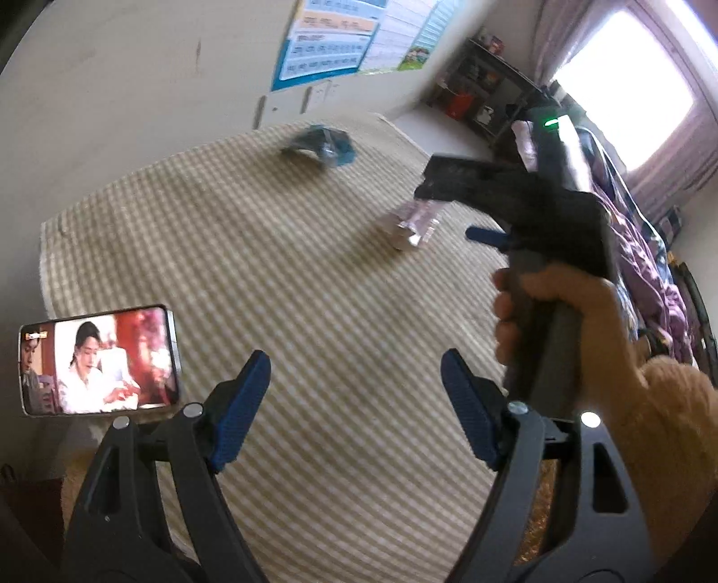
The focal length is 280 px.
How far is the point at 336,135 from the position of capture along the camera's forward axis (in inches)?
11.15

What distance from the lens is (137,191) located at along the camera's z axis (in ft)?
0.646

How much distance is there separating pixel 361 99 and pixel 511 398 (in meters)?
1.088

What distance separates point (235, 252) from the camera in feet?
0.702

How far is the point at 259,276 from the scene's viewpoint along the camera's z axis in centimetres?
21.3

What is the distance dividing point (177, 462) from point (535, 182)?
0.204 m

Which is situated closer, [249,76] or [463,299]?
[463,299]

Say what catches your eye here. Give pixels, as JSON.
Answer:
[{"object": "phone", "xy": [99, 361]}]

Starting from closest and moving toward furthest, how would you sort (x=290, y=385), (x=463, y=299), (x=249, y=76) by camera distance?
(x=290, y=385), (x=463, y=299), (x=249, y=76)

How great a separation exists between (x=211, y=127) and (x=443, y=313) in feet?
1.616

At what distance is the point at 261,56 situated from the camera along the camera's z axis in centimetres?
35.6

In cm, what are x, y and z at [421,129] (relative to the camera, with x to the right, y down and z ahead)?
(40.3, -96.5, 153.6)

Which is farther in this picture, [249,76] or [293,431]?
[249,76]

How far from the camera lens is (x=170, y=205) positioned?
20.8 centimetres

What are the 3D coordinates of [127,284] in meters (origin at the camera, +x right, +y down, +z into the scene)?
(-0.181, 0.002, 0.162)

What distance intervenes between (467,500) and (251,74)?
683mm

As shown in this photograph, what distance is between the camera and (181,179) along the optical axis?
223mm

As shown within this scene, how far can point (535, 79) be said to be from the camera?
1510 millimetres
